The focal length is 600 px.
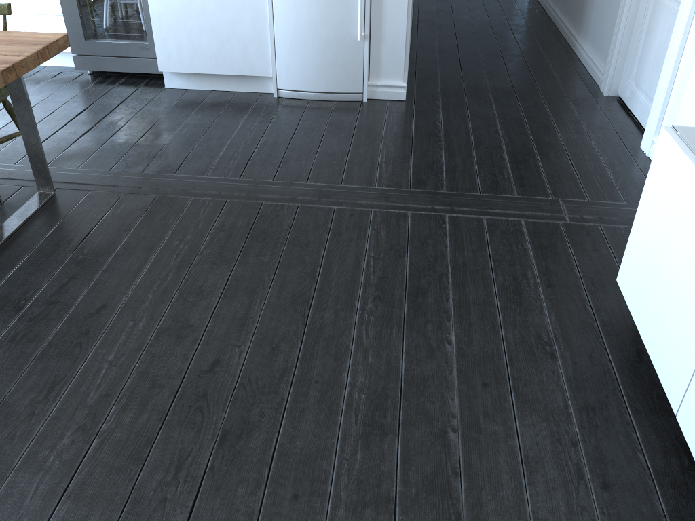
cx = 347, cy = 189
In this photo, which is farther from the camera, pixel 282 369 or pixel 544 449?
pixel 282 369

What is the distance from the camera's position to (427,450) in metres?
1.69

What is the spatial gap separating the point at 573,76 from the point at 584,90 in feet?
0.91

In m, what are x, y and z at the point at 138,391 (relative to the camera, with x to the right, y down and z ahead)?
(-0.65, 0.63, 1.87)

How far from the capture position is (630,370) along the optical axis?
1955 millimetres

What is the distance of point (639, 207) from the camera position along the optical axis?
2.01 meters

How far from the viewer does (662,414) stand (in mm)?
1806

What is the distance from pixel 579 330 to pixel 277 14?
2594mm

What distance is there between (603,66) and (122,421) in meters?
3.82

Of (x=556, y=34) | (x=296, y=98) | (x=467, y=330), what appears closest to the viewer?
(x=467, y=330)

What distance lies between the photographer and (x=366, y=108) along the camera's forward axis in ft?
12.7

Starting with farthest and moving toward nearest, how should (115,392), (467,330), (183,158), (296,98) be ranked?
1. (296,98)
2. (183,158)
3. (467,330)
4. (115,392)

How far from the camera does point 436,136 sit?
3499 mm

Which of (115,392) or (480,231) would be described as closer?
(115,392)

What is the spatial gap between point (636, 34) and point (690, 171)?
2474 millimetres

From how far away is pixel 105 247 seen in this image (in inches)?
99.4

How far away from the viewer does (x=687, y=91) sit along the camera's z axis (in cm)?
249

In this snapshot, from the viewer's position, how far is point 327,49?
379 cm

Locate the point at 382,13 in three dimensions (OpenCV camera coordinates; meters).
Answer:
(0.22, -1.10, 3.73)

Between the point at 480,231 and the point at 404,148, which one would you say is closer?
the point at 480,231

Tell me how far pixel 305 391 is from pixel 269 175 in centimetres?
143

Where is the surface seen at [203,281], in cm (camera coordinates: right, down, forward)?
(-56, 36, 234)

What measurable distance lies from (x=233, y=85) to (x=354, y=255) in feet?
6.71
